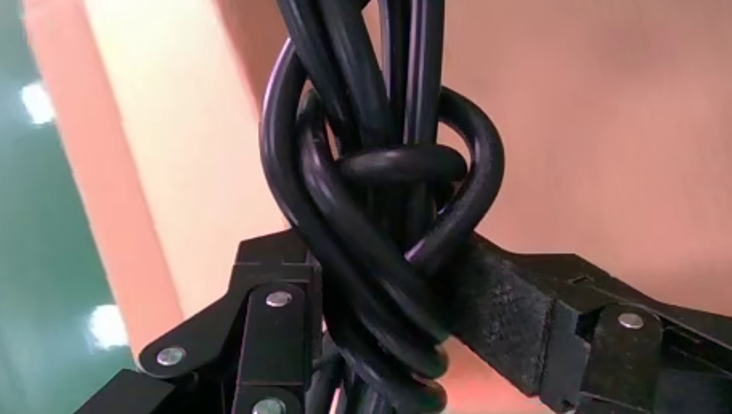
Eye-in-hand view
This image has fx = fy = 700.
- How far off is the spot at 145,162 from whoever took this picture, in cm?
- 37.2cm
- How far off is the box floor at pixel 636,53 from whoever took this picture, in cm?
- 23.6cm
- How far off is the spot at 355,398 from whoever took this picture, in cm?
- 15.7cm
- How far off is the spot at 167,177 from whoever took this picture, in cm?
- 35.8cm
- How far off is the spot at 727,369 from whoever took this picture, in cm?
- 11.6cm
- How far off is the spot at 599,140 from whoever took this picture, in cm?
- 25.0cm
